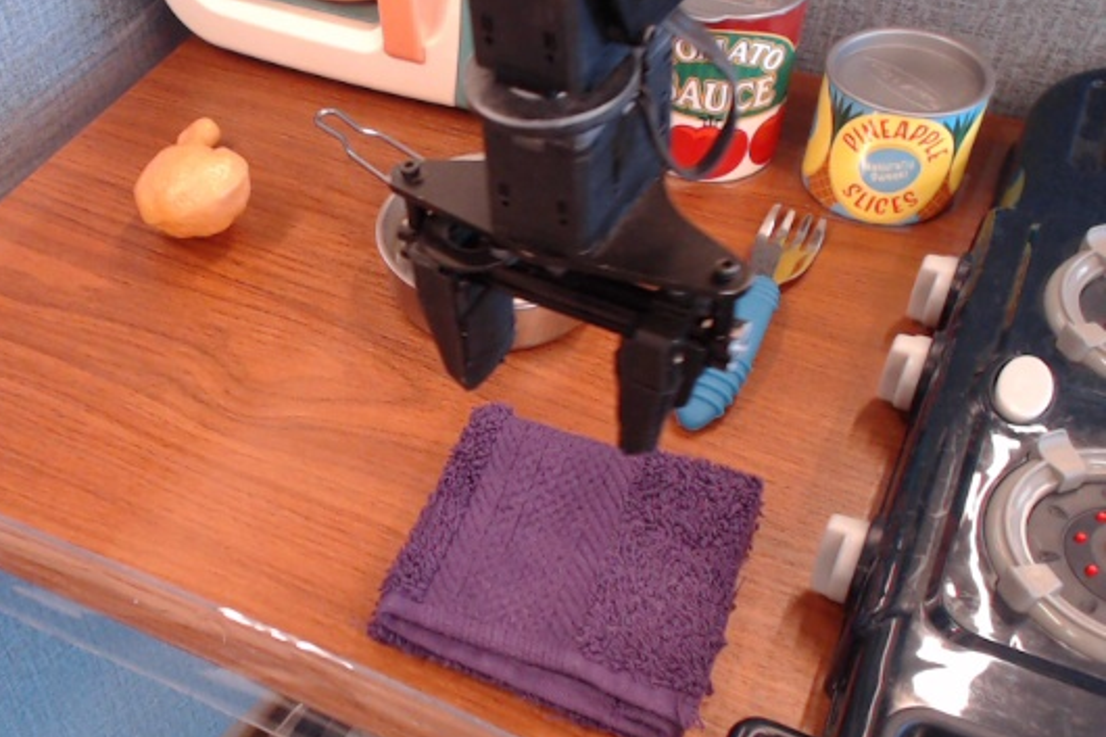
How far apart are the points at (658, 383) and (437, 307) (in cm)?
6.8
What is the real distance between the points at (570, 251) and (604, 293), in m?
0.021
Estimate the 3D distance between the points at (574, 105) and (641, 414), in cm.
9.3
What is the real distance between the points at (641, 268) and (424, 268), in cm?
6.5
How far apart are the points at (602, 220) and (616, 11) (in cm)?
6.0
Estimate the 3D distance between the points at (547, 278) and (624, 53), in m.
0.067
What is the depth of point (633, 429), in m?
0.340
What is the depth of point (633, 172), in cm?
31.4
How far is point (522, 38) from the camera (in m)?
0.271
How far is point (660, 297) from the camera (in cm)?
31.1
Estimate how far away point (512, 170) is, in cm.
30.1
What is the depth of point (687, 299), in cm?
30.9
